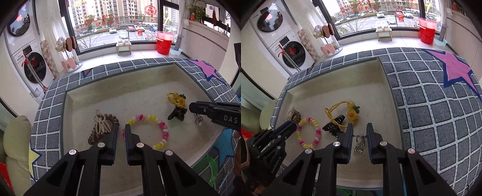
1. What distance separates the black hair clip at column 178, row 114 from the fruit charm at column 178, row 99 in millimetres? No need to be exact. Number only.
42
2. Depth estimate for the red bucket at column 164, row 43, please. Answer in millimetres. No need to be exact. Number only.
1320
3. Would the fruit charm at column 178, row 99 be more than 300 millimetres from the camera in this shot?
No
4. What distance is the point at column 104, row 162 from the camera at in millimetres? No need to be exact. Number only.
61
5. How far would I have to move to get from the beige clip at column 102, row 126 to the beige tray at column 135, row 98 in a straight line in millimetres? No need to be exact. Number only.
93
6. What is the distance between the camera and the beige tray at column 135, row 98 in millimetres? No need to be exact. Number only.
185
